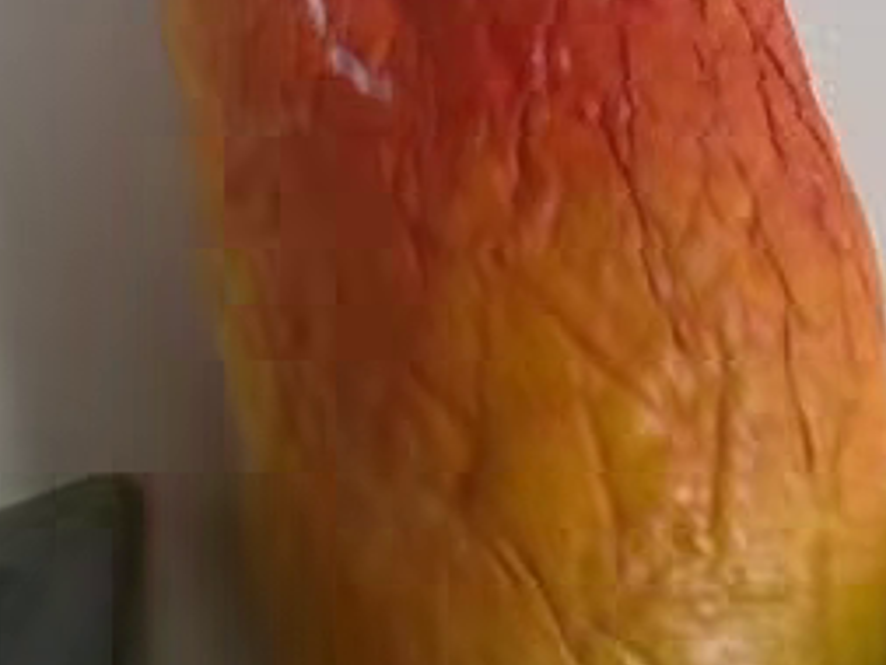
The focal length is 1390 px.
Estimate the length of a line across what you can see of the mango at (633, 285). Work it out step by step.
Actual size ≈ 3.7 cm
Endpoints: (225, 352), (872, 246)
Size in pixels = √((872 - 225)² + (352 - 246)²) = 656 px
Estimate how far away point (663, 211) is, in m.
0.073
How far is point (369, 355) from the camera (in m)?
0.073
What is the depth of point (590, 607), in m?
0.069
